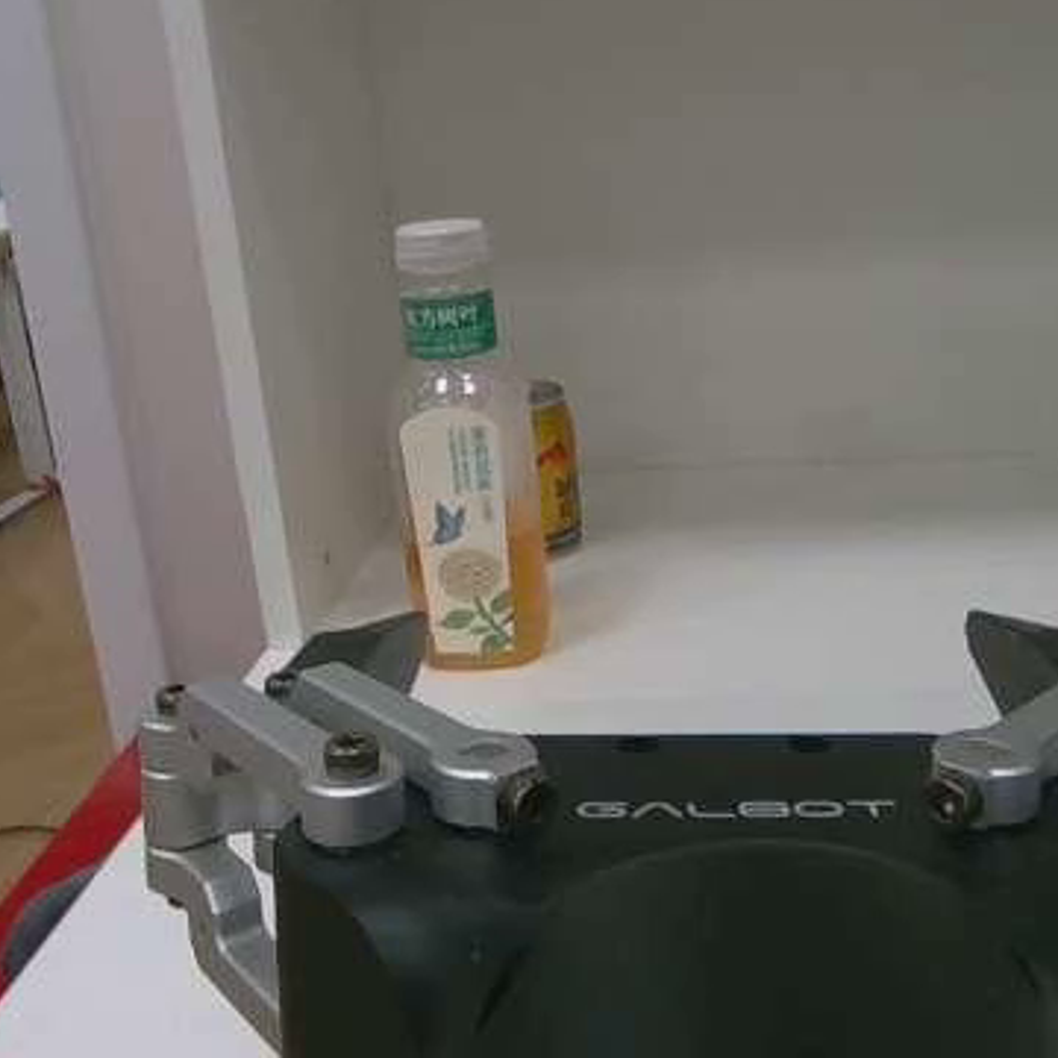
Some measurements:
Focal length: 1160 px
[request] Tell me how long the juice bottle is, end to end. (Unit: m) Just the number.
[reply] 0.202
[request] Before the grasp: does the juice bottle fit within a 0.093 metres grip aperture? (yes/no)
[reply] yes
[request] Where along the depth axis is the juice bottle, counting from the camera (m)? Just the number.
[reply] 0.500
